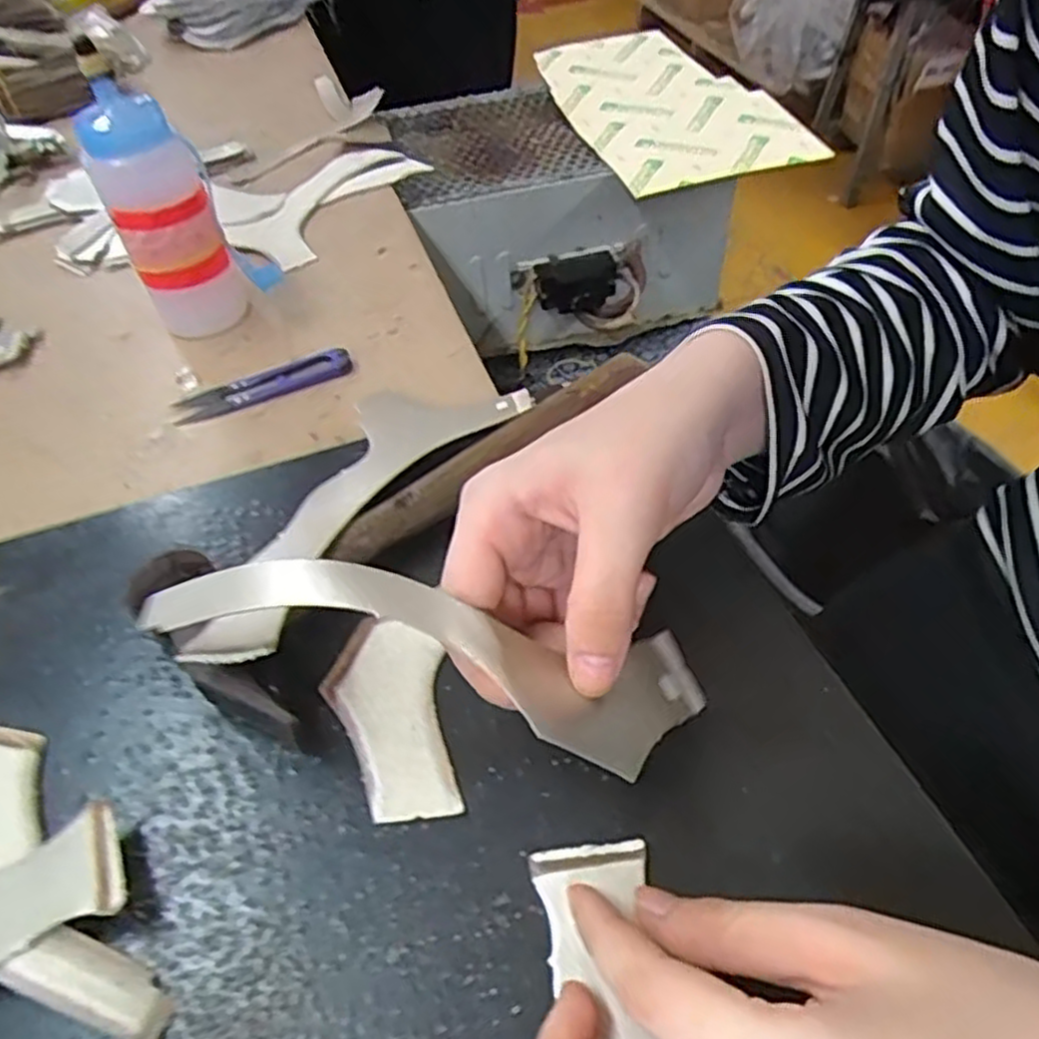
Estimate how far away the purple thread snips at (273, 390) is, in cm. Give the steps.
Edge pixels: (174, 419), (351, 361)
True size ≈ 10.8 cm
Apparent size = √((351 - 174)² + (419 - 361)²) = 186 px
Focal length ≈ 760 px
Depth = focal length × true size / apparent size = 760 × 10.8 / 186 = 44.1 cm
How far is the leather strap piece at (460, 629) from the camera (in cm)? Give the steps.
Edge pixels: (204, 576), (682, 724)
True size ≈ 15.4 cm
Apparent size = √((682 - 204)² + (724 - 576)²) = 500 px
Depth = focal length × true size / apparent size = 760 × 15.4 / 500 = 23.4 cm
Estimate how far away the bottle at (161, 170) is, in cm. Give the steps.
Edge pixels: (79, 36), (222, 333)
True size ≈ 19.6 cm
Apparent size = √((222 - 79)² + (333 - 36)²) = 330 px
Depth = focal length × true size / apparent size = 760 × 19.6 / 330 = 45.1 cm
